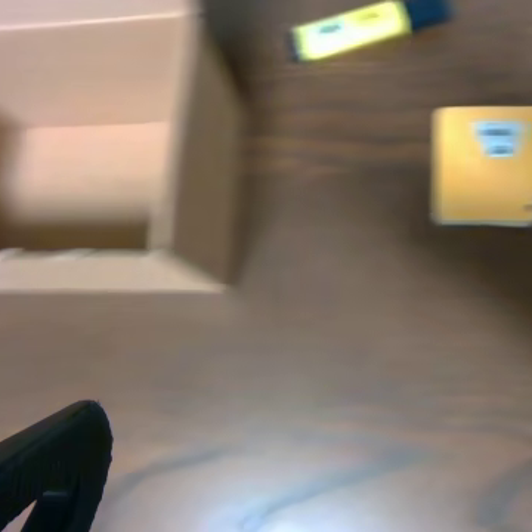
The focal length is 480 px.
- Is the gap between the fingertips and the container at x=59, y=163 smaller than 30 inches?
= yes
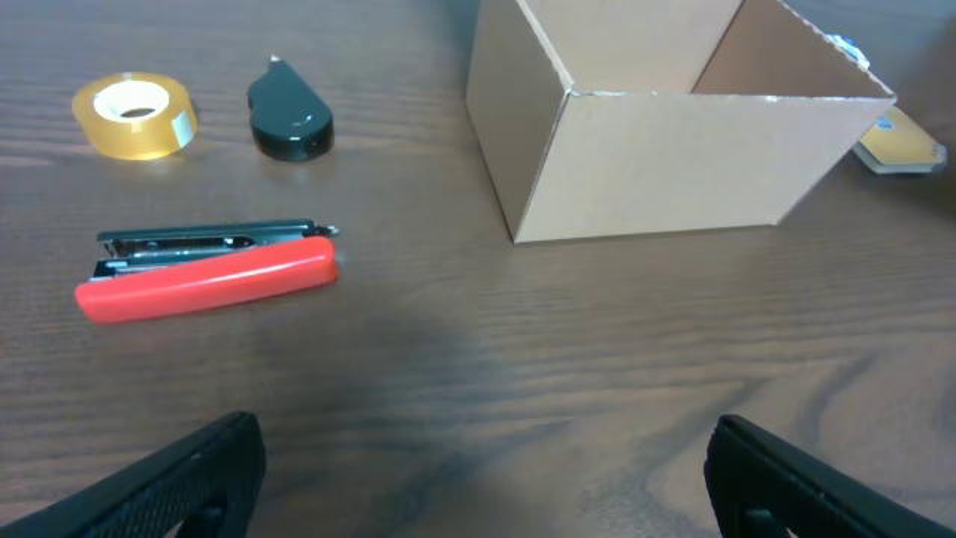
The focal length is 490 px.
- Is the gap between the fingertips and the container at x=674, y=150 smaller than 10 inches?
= yes
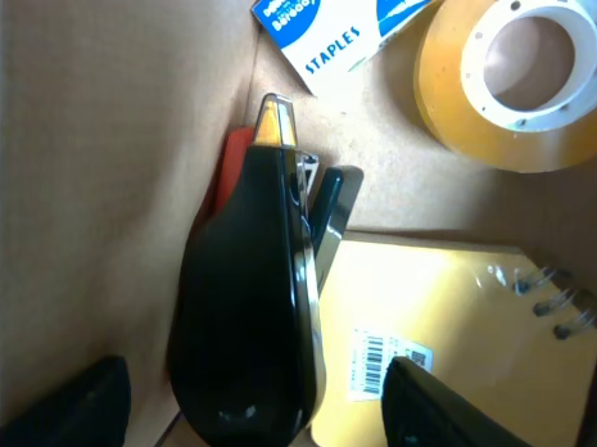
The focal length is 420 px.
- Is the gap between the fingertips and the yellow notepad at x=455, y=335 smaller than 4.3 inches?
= yes
